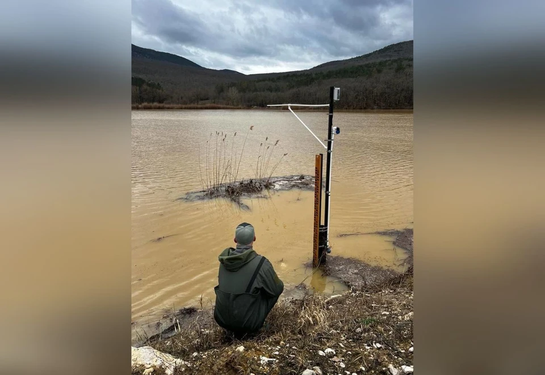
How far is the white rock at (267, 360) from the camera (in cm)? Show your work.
Endpoints: (259, 358), (275, 360)
Actual size ≈ 11.8 cm
Apparent size = sqrt((275 - 259)^2 + (360 - 358)^2) = 16 px
Focal length ≈ 350 px
Depth = focal length * actual size / apparent size = 350 * 11.8 / 16 = 258.1 cm
